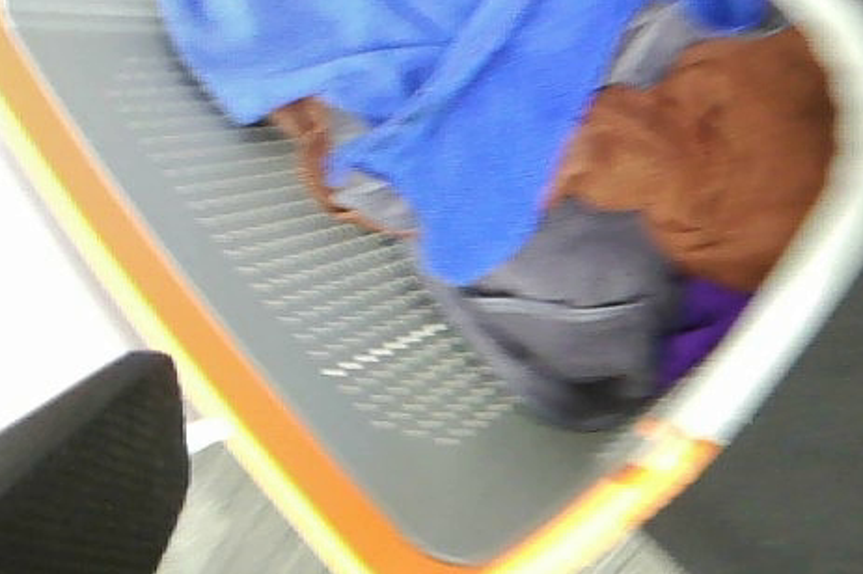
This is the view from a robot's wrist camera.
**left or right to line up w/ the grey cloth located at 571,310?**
Right.

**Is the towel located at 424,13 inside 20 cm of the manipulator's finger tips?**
no

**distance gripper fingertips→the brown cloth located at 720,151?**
The fingertips are 27.3 cm from the brown cloth located at 720,151.

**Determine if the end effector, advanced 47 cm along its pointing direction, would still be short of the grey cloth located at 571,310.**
no

